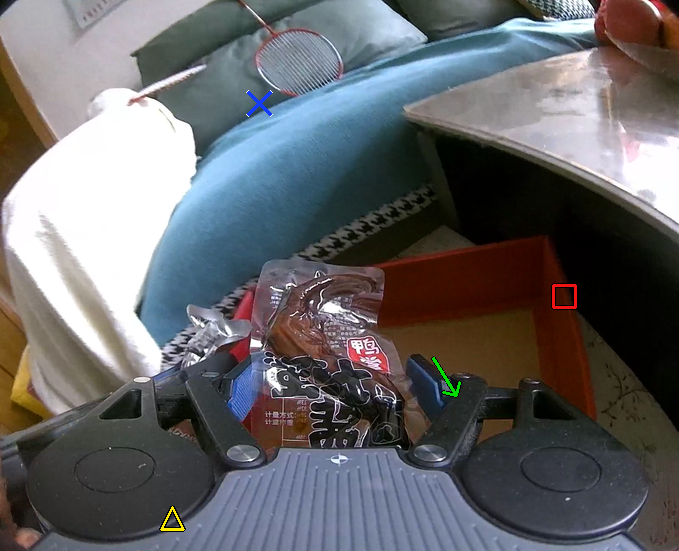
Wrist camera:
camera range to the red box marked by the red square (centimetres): 14
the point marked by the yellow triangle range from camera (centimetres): 3
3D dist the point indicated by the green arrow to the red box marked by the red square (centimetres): 11
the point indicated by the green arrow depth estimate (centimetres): 8
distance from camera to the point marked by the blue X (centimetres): 62
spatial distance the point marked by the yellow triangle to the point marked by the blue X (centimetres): 75
